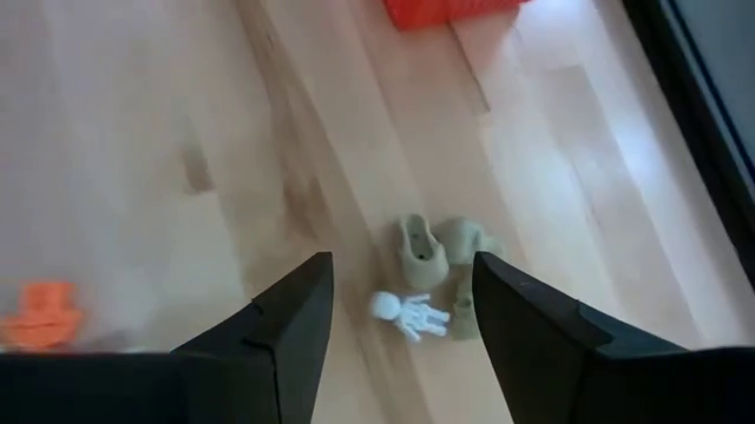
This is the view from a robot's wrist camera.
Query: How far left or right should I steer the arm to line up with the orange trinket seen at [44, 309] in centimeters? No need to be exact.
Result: left 13
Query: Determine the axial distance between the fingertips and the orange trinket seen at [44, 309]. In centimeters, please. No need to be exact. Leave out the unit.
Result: 2
